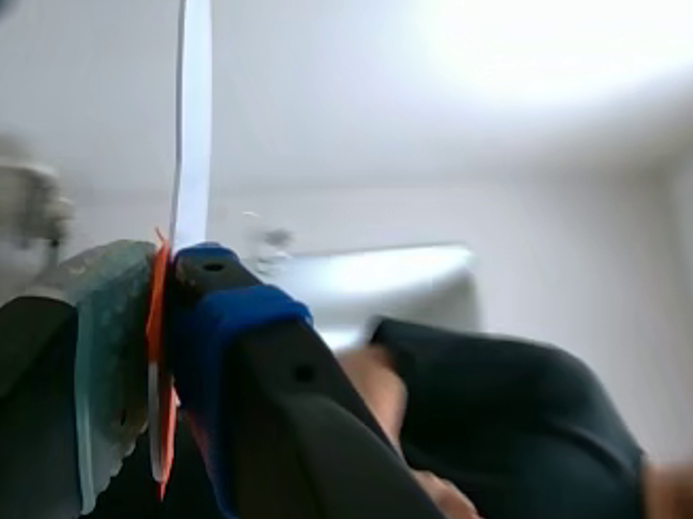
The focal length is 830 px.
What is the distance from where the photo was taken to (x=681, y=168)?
2672mm

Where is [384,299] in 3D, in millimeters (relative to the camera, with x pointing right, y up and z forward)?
(129, -144, 3019)

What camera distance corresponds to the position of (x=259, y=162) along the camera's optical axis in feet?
7.849

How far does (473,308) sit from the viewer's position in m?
2.711

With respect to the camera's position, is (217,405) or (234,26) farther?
(234,26)

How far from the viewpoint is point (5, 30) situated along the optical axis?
1.595 metres

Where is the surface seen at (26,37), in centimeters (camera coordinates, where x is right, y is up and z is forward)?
(-65.5, 45.7, 163.1)

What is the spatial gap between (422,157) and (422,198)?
0.266 meters

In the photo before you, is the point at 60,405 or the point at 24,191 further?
the point at 24,191

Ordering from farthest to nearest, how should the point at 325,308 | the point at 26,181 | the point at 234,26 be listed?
1. the point at 325,308
2. the point at 26,181
3. the point at 234,26

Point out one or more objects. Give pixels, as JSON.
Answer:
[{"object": "black shirt", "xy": [547, 458]}, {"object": "disc", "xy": [191, 87]}]

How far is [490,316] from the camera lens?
2693mm

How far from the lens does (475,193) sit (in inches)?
107.71

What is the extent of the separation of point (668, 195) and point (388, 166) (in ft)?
3.030

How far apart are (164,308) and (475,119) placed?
2.192m

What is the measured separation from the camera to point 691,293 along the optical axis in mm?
2724

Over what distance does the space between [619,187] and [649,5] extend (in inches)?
42.87

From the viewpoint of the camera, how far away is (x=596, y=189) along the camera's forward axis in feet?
9.101
